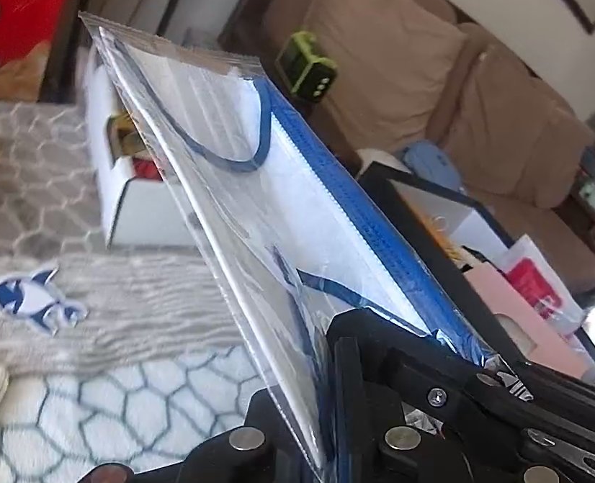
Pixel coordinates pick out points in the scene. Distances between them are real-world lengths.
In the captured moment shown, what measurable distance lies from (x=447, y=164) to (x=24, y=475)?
1140mm

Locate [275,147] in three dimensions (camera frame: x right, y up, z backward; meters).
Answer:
(-0.010, 0.041, -0.190)

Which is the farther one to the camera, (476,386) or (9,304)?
(9,304)

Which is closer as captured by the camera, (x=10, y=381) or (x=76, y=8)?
(x=10, y=381)

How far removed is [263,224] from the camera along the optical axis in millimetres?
158

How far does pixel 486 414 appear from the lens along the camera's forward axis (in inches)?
3.75

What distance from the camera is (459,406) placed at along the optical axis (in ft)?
0.338

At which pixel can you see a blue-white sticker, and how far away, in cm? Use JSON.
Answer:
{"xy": [35, 296], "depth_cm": 24.8}

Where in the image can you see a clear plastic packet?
(251, 200)

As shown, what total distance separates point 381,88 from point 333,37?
7.82 inches

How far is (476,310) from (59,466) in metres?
0.340

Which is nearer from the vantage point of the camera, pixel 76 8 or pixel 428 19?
pixel 76 8

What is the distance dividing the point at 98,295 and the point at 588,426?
0.918ft

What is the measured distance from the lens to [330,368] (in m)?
0.112

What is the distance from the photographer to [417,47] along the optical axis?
1.137 metres

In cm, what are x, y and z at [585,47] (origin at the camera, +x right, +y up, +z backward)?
(149.8, 102.8, -181.6)

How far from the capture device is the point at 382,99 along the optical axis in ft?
3.657

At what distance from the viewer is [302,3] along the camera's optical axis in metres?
1.006

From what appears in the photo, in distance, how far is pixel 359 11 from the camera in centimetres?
99.8
